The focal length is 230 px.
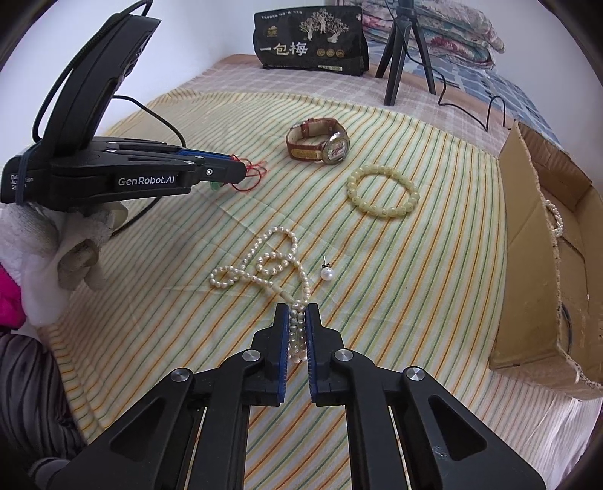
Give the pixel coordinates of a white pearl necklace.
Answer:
[264,264]

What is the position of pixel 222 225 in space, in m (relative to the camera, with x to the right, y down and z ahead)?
(-0.057, -0.020, 0.172)

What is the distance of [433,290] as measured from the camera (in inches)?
5.09

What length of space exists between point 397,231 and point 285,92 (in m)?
0.278

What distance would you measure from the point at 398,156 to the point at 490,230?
4.33 inches

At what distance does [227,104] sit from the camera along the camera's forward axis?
0.292 m

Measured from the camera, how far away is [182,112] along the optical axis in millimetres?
303

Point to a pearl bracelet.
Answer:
[559, 221]

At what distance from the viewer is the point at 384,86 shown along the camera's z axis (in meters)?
0.299

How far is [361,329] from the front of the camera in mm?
125

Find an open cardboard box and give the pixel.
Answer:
[547,264]

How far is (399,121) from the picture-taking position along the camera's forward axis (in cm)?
22.3

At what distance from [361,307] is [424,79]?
1.603ft

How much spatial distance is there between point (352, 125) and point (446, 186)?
0.120m

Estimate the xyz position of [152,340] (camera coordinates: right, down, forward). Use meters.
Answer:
(-0.102, 0.063, 0.132)

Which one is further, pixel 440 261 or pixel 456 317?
pixel 440 261

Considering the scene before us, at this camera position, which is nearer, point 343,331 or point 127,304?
point 343,331

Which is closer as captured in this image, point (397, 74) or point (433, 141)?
point (433, 141)

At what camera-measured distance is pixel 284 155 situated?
0.208 meters

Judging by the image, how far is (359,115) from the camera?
0.238 m
